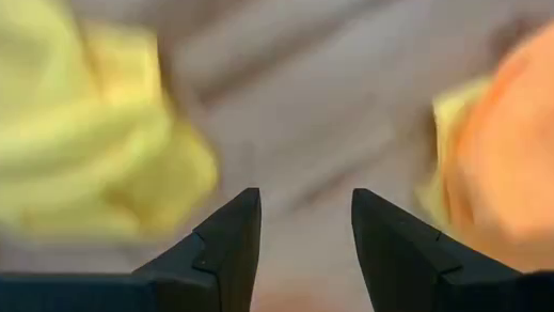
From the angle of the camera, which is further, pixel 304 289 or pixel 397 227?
pixel 304 289

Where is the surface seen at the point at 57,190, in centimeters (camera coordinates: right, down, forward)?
(-13.3, 2.1, 20.8)

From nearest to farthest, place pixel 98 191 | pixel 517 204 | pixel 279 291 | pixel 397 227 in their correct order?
1. pixel 397 227
2. pixel 517 204
3. pixel 98 191
4. pixel 279 291

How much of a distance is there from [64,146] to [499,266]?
0.696 ft

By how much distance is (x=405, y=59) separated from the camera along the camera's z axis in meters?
0.250

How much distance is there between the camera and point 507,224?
18.6 cm

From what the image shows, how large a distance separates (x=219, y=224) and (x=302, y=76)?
0.603ft

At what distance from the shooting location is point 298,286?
0.294m

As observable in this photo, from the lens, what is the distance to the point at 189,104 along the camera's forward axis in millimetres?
239

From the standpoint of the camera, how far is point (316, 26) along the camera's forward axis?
23.6 centimetres

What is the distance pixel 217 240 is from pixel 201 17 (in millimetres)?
192

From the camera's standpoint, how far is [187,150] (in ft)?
0.781

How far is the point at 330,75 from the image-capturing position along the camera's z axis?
246 mm

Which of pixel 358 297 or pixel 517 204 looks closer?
pixel 517 204

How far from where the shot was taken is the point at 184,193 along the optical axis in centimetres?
24.5

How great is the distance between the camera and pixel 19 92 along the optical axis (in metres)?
0.192

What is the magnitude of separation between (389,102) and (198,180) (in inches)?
5.97

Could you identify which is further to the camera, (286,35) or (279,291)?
(279,291)

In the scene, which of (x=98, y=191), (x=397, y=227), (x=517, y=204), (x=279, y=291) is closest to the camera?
(x=397, y=227)

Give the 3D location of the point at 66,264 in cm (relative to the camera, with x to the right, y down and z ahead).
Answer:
(-15.9, 8.2, 26.1)

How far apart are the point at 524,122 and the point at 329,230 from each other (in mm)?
155

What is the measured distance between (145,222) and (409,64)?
0.220 m

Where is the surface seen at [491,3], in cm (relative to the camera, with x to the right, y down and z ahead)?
(15.7, -11.1, 24.6)
